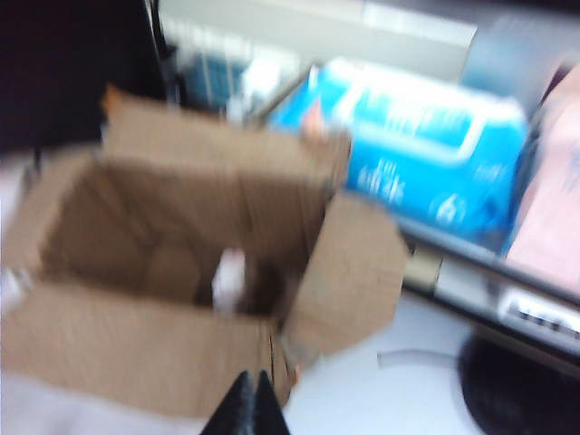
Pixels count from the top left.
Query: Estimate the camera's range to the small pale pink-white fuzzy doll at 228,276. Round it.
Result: 14 inches.
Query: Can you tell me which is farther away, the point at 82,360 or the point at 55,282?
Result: The point at 55,282.
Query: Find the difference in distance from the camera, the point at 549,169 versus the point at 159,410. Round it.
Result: 2 inches.
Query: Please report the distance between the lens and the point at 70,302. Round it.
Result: 10 inches.
